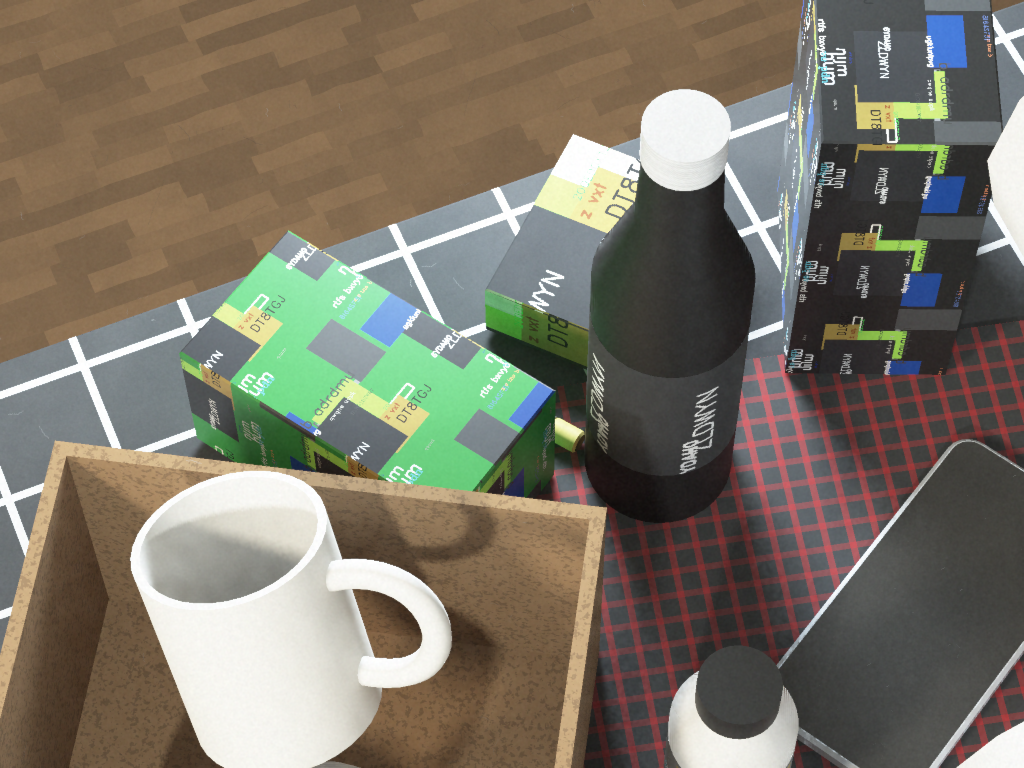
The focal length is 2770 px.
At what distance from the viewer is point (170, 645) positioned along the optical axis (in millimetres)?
919

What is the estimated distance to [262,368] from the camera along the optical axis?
1070 millimetres

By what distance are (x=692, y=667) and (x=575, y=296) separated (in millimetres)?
161

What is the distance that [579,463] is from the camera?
1127 mm

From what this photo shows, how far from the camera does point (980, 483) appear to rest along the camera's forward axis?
1.112m

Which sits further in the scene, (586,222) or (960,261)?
(586,222)

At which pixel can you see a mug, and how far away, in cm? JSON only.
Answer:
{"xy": [282, 638], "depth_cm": 90.9}

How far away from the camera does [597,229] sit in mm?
1147

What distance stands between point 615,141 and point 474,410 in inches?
51.14

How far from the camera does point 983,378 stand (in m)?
1.146

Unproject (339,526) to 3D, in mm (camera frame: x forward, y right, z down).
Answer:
(1011, -63, 52)

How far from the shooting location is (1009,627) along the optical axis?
108.0 cm

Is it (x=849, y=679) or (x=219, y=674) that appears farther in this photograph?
(x=849, y=679)

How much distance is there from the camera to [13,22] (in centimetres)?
240.4

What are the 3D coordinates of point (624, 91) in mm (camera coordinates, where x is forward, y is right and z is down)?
(2364, 96, -250)

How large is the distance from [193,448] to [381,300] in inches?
4.35

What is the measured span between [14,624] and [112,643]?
0.417ft

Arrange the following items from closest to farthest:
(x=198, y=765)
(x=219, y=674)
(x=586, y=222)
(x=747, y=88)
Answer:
(x=219, y=674), (x=198, y=765), (x=586, y=222), (x=747, y=88)
